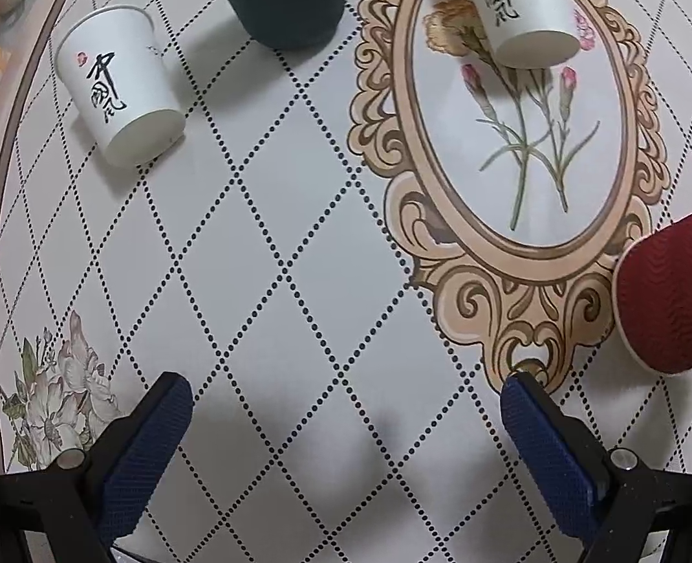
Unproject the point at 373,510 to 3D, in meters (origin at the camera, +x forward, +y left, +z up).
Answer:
(0.197, -0.016, -0.130)

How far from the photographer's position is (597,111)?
0.192 metres

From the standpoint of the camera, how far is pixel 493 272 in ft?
0.645

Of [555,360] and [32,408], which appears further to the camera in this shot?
[32,408]

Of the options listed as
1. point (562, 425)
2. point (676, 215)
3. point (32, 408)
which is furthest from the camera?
point (32, 408)

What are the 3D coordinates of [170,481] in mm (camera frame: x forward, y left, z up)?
(209, 109, -127)

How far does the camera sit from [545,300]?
0.193 metres

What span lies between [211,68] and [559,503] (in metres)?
0.272

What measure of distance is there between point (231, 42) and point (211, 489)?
28.1 cm

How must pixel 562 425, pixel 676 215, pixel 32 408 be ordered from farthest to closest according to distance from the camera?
pixel 32 408 > pixel 676 215 > pixel 562 425

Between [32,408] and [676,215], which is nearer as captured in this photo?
[676,215]

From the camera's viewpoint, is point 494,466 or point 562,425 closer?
point 562,425

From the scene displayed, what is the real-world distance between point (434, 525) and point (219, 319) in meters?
0.170

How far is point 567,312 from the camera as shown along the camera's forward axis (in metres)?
0.192

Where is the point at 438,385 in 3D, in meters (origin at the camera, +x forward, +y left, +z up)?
(0.197, -0.048, -0.054)

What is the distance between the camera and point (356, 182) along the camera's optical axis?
8.07 inches

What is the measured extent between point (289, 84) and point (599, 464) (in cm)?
22.9

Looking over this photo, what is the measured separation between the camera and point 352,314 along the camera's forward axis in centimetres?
20.3

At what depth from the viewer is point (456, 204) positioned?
200mm

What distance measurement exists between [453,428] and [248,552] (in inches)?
5.92

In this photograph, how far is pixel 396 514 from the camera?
0.643ft

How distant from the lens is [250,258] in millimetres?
209

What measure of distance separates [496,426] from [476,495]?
0.043 meters
